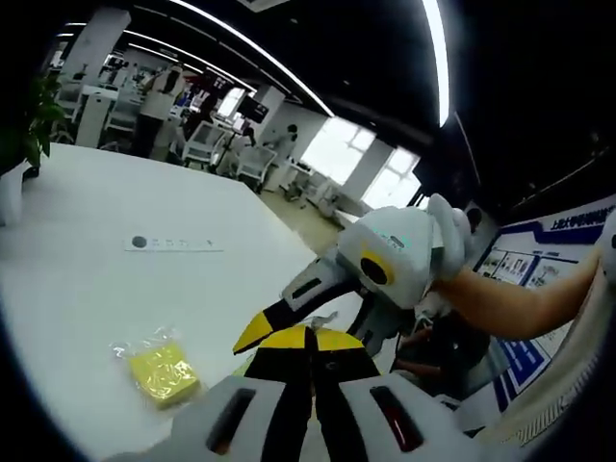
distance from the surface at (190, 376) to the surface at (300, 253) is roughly 2.2 feet
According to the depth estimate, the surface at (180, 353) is 0.7 feet from the camera.
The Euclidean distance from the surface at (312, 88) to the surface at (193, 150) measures 12.3 feet.
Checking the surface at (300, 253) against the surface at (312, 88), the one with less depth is the surface at (300, 253).
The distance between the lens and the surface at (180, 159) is 6.8 feet.
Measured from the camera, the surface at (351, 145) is 16.9 feet away.
